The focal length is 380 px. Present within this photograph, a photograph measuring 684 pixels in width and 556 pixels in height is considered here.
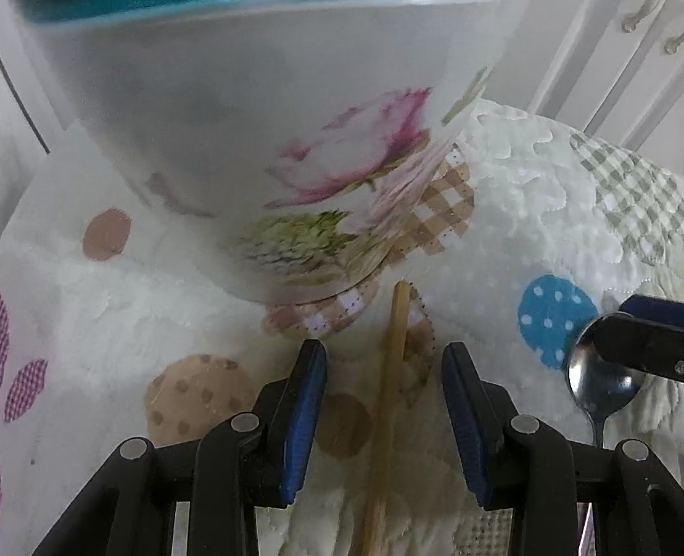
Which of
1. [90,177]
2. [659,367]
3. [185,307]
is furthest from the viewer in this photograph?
[90,177]

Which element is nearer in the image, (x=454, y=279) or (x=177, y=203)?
(x=177, y=203)

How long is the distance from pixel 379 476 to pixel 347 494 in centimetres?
1.2

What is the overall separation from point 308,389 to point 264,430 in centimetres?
1.9

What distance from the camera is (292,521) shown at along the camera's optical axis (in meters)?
0.102

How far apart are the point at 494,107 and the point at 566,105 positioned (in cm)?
29.9

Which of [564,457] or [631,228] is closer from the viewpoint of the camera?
[564,457]

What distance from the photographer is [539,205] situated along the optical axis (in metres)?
0.161

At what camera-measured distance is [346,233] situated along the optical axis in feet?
0.296

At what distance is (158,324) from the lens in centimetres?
12.8

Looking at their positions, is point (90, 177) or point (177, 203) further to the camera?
point (90, 177)

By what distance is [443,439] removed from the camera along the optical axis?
0.116 m

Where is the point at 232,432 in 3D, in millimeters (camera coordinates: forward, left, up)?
(77, 25, -34)

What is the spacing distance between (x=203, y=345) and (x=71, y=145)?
0.150 metres

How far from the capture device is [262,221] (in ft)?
0.248

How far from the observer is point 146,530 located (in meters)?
0.054

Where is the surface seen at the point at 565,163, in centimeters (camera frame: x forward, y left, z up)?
(17.5, -12.1, 6.2)

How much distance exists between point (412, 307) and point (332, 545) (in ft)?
0.289

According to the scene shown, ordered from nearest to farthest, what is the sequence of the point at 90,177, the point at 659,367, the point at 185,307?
the point at 659,367
the point at 185,307
the point at 90,177

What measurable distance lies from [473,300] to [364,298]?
4.2 centimetres

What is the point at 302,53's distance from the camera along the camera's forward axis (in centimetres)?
3.9

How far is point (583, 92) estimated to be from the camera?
1.180ft

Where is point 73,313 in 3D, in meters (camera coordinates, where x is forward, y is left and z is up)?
(0.127, 0.110, -0.015)
